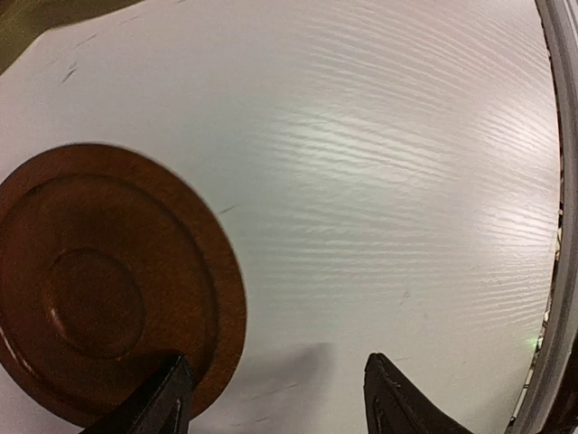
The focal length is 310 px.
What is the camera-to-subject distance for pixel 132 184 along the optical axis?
0.094 meters

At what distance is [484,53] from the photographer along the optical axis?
126 millimetres

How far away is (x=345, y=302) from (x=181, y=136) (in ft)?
0.277

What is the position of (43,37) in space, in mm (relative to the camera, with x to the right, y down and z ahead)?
(-96, -71, 85)

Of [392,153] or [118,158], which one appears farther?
[392,153]

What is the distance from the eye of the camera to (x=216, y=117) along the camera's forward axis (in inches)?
3.96

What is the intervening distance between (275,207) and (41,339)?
10.5cm

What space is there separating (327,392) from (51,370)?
0.113 meters

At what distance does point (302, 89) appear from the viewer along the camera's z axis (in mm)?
106

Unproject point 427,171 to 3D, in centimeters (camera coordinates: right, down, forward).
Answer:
(6.2, -1.7, 11.8)

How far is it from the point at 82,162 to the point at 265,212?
0.219 feet

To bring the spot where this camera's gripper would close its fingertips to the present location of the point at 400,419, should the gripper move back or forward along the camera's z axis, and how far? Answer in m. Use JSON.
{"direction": "back", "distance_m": 0.031}

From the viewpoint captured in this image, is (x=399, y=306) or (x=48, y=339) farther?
(x=399, y=306)

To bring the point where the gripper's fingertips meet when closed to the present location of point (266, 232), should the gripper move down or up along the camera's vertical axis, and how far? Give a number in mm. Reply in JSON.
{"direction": "up", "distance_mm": 46}

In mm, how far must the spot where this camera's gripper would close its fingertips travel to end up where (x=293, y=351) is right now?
16

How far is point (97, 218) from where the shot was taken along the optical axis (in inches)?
3.59

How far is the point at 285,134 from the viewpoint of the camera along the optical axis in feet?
0.346

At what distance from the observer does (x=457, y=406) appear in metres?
0.128

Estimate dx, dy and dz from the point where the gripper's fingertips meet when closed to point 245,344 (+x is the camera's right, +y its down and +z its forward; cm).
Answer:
(-1.2, -0.5, 1.1)

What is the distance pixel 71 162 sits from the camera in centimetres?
8.9

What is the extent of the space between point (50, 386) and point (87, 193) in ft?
0.267

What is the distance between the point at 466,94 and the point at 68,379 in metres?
0.214

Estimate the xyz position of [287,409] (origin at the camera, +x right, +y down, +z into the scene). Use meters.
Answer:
(0.003, 0.081, 0.108)

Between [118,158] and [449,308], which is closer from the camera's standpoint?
[118,158]

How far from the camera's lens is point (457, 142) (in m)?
0.121
